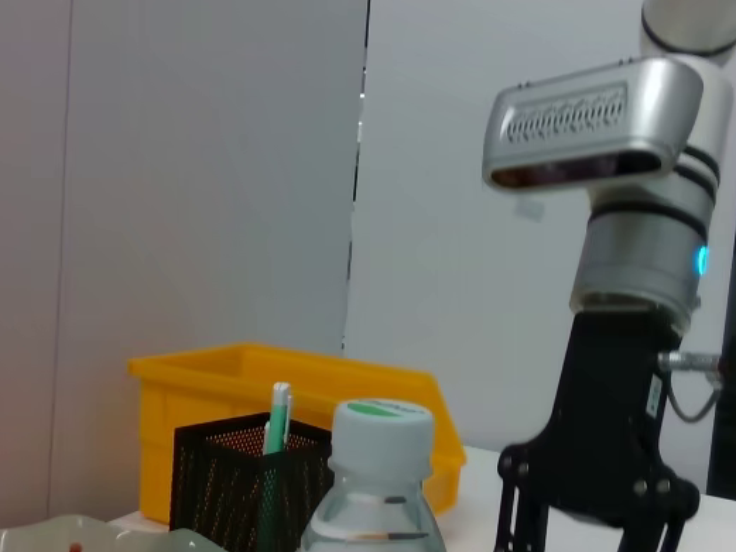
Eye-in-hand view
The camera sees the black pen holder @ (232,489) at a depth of 46 cm.
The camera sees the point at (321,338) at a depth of 94 cm.
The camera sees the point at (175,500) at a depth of 49 cm.
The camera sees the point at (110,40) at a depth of 64 cm.
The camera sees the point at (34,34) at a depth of 59 cm.
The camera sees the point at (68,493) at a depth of 64 cm.
